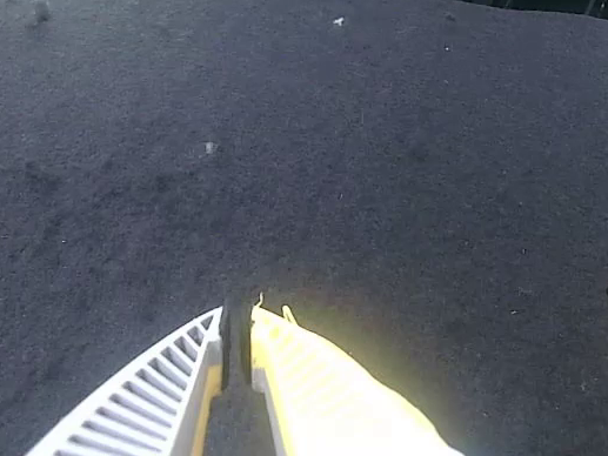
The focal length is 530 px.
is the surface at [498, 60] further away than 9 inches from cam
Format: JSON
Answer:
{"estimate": true}
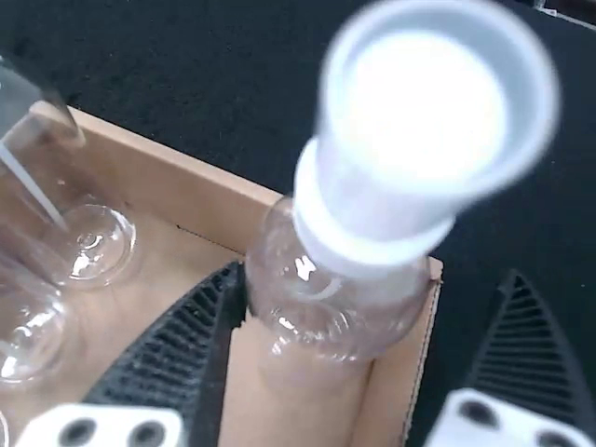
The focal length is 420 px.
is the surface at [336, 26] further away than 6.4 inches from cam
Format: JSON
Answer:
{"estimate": true}
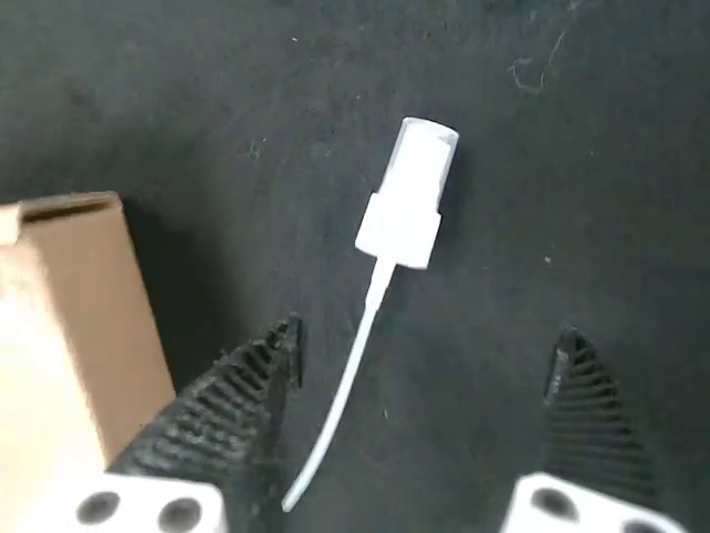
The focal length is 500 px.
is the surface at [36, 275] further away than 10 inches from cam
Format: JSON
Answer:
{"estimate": false}
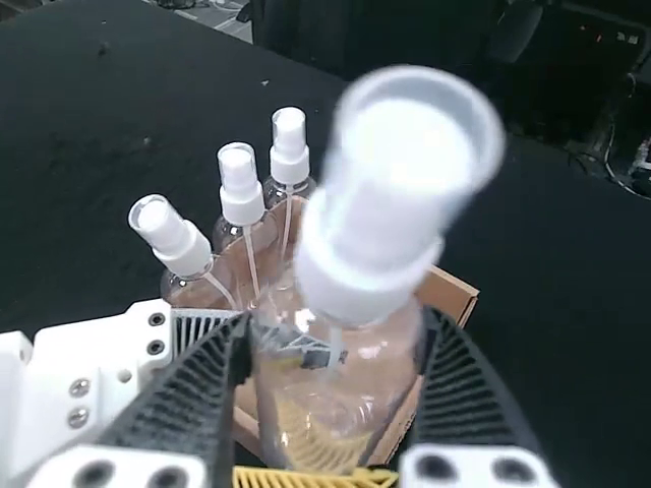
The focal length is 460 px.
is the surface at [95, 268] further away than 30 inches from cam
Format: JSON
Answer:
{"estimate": false}
